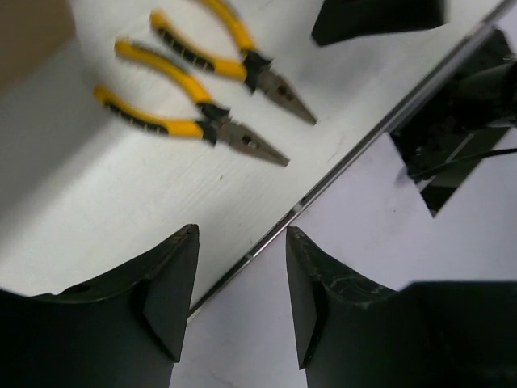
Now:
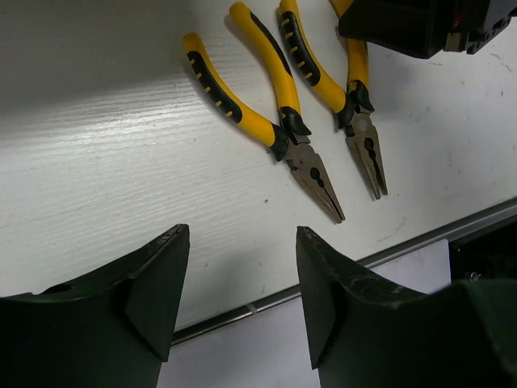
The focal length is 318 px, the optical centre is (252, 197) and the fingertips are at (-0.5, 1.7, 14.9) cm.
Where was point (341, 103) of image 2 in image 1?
[243, 73]
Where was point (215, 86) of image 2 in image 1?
[135, 118]
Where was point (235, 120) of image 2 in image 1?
[165, 132]
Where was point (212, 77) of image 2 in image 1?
[129, 113]
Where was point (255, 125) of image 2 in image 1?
[182, 128]
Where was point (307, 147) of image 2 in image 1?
[230, 124]
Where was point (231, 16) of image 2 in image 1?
[119, 54]
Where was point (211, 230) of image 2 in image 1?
[191, 218]
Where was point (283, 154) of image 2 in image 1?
[216, 137]
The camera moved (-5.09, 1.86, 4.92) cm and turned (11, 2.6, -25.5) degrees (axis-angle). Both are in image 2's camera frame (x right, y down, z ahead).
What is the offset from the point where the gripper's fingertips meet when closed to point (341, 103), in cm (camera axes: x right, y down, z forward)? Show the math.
Match in image 1: (243, 73)
Lens distortion: small
With the camera's turn undone = (243, 73) rotated by (-11, -2.6, 25.5) degrees = (268, 142)
Parallax in x = 268 - 341 = -73 px
Pixels from centre = 268 - 252 = 16 px
Depth = (focal length × move right - pixels from centre × move ahead) / parallax = (318 × (-5.09) - 16 × 4.92) / (-73) = (-1618.62 - 78.72) / (-73) = -1697.34 / (-73) = 23.3 cm
Right of the camera = (x - centre x) × depth / focal length = (341 - 252) × 23.3 / 318 = 6.5 cm
Down from the camera = (y - centre y) × depth / focal length = (103 - 197) × 23.3 / 318 = -6.9 cm
Offset = (right, down, depth) - fingertips = (6.5, -6.9, 23.3) - (-0.5, 1.7, 14.9) = (7.0, -8.6, 8.4) cm
If I closed now, would that point be between the fingertips? no
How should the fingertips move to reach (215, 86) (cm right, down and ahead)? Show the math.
Match in image 1: (135, 118)
Lens distortion: small
With the camera's turn undone = (135, 118) rotated by (-11, -2.6, 25.5) degrees = (155, 134)
Parallax in x = 155 - 215 = -60 px
Pixels from centre = 155 - 252 = -97 px
Depth = (focal length × move right - pixels from centre × move ahead) / parallax = (318 × (-5.09) - (-97) × 4.92) / (-60) = (-1618.62 - (-477.24)) / (-60) = -1141.38 / (-60) = 19.0 cm
Right of the camera = (x - centre x) × depth / focal length = (215 - 252) × 19.0 / 318 = -2.2 cm
Down from the camera = (y - centre y) × depth / focal length = (86 - 197) × 19.0 / 318 = -6.6 cm
Offset = (right, down, depth) - fingertips = (-2.2, -6.6, 19.0) - (-0.5, 1.7, 14.9) = (-1.7, -8.3, 4.1) cm
If I closed now, would that point be between the fingertips? no
